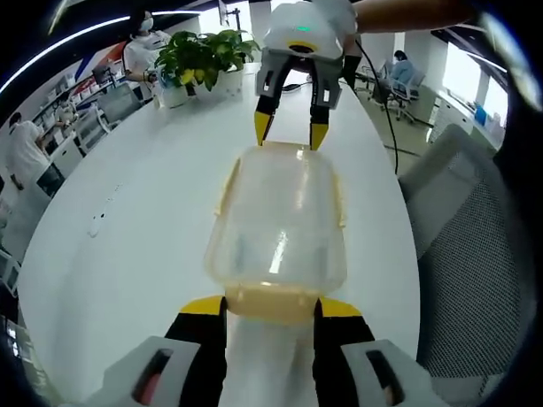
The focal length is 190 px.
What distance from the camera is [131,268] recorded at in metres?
0.22

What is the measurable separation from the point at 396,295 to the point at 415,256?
0.235 feet

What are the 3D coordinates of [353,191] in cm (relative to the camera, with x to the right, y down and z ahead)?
(13.8, -2.1, 29.4)

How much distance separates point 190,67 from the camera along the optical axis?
46.0 cm

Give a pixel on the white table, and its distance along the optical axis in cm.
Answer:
(124, 231), 26.5 cm

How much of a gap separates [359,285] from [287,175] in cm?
15.8

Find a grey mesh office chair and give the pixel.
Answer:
[474, 231]

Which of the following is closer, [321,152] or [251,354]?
[251,354]

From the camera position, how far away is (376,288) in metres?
0.19

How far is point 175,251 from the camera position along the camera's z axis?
23.8 centimetres

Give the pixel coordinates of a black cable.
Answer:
(385, 107)

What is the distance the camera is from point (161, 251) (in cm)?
23.8

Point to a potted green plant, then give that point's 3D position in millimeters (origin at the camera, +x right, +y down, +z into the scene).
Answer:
(205, 58), at (-223, -490, 462)

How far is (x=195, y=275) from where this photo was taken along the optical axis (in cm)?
21.5

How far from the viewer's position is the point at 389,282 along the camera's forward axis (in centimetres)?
19.0

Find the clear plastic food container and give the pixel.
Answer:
[279,226]

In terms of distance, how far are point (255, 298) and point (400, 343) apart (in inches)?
7.82

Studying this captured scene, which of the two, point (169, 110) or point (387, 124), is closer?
point (169, 110)

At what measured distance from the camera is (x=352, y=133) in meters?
0.43

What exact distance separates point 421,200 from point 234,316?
34.9 cm

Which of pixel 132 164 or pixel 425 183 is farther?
pixel 132 164

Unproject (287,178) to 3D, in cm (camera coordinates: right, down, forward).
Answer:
(1.7, -2.8, 20.4)
